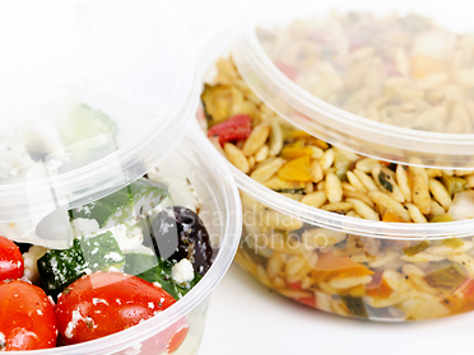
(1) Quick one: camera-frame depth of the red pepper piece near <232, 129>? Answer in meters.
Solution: 0.31 m
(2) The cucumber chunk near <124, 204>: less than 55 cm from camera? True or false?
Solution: true
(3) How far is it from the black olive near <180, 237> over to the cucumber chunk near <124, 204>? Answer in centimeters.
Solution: 2 cm
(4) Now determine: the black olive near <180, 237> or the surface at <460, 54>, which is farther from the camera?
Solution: the surface at <460, 54>
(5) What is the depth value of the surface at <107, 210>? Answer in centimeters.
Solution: 26 cm
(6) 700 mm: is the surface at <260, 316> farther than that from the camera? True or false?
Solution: false
